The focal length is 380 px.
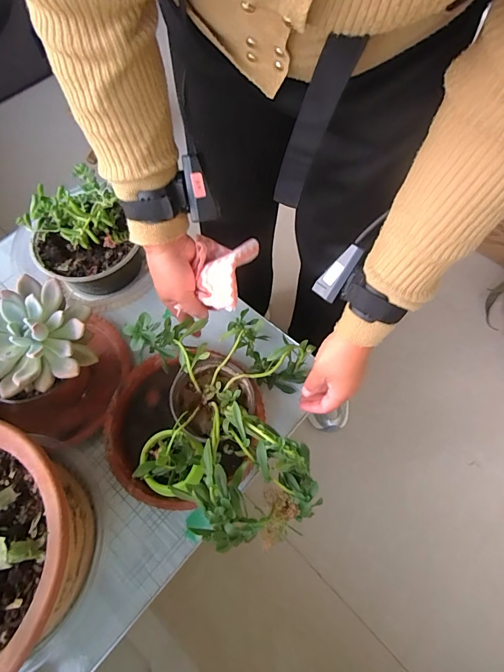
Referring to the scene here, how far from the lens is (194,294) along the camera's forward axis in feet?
1.58

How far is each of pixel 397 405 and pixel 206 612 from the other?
0.68 m

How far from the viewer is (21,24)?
52.15 inches

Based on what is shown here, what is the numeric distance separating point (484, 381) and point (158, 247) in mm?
1042

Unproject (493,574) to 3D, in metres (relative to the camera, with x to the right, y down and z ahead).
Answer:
(0.570, 0.561, 0.899)

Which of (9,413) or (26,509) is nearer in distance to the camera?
(26,509)

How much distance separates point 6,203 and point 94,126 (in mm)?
1401

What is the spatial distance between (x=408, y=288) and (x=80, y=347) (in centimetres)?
36.2

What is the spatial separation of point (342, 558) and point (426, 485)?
27.8 centimetres

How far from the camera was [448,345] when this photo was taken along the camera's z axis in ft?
3.65

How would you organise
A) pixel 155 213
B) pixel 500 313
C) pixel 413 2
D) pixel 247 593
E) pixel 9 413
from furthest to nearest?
pixel 500 313
pixel 247 593
pixel 9 413
pixel 155 213
pixel 413 2

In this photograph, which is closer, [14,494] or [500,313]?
[14,494]

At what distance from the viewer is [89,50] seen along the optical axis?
0.993 ft

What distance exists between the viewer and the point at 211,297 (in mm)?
472

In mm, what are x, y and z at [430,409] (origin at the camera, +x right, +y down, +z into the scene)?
(494, 202, 1053)

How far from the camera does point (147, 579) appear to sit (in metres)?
0.45

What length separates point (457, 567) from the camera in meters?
0.90

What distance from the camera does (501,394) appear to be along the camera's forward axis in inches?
42.29

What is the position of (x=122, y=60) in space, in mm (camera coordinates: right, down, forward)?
(-106, -226, 312)

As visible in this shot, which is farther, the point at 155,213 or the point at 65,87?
the point at 155,213

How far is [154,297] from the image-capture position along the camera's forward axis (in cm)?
61.6

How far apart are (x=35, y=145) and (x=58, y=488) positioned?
1568mm

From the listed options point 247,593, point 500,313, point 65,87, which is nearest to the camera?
point 65,87
